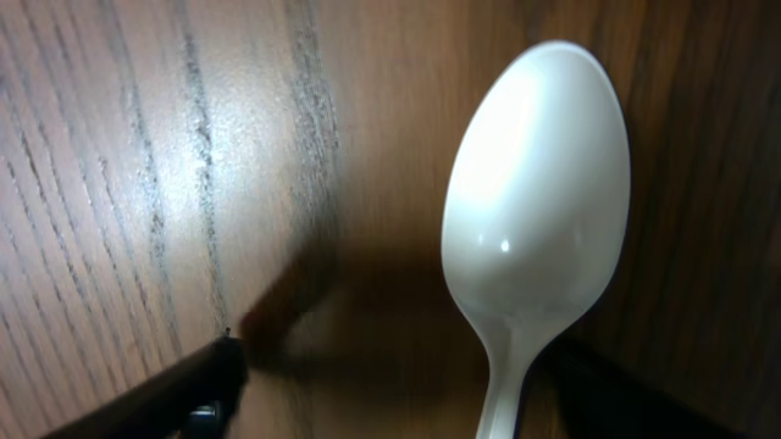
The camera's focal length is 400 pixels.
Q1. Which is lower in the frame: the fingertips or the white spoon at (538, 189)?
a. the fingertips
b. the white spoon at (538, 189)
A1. a

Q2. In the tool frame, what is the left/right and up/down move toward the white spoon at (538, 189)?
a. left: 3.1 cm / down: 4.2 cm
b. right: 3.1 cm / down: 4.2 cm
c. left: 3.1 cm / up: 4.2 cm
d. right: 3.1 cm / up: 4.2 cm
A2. d

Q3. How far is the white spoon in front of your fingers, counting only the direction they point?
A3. 0.5 cm

